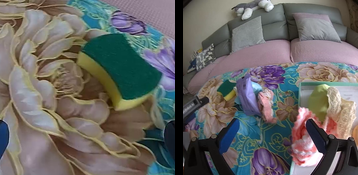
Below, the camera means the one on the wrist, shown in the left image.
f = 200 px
[request] what is distance of the green-and-yellow sponge @ [119, 71] to the camera
Use cm. Just the number.
[reply] 22.2
[request] I'd like the real length of the green-and-yellow sponge @ [119, 71], please. Use cm. Just the number.
[reply] 9.9
